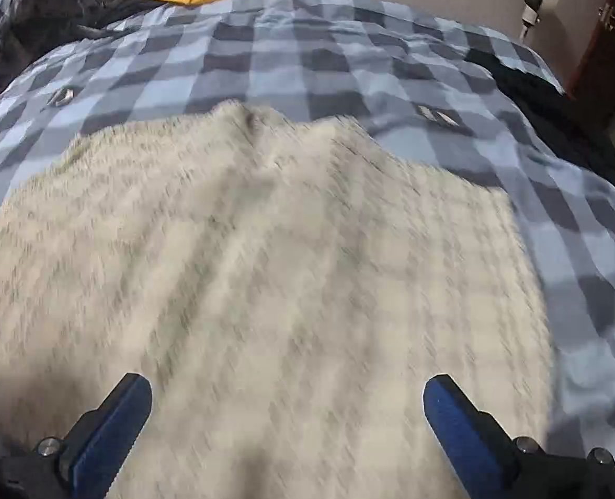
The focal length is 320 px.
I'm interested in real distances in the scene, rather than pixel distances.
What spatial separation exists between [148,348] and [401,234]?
155 mm

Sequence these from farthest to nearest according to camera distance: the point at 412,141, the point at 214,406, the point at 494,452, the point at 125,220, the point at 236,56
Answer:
the point at 236,56
the point at 412,141
the point at 125,220
the point at 214,406
the point at 494,452

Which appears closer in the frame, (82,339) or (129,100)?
(82,339)

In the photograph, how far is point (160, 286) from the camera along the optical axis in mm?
157

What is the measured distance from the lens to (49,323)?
139 mm

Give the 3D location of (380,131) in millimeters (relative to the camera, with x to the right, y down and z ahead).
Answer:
(61, -99, 254)

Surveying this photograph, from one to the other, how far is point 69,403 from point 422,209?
241 mm

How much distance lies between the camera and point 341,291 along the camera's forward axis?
6.43 inches

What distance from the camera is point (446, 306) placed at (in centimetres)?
16.8

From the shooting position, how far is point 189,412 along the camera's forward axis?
0.125 m

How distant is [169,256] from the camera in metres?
0.168

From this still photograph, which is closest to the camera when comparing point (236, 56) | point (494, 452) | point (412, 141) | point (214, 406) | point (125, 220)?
point (494, 452)

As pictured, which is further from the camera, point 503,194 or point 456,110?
point 456,110

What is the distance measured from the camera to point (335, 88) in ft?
0.985

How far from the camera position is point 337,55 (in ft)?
1.180

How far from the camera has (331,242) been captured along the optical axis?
17.9 centimetres

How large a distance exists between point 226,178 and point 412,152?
0.145 meters

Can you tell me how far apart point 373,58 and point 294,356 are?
0.389m

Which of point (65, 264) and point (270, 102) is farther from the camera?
point (270, 102)

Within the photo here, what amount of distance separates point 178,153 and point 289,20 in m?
0.391

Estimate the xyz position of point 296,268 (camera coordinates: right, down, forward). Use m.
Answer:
(-0.006, 0.010, 0.168)

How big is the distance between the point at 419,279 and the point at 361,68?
286 millimetres

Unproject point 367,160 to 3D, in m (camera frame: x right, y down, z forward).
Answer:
(0.044, -0.065, 0.226)
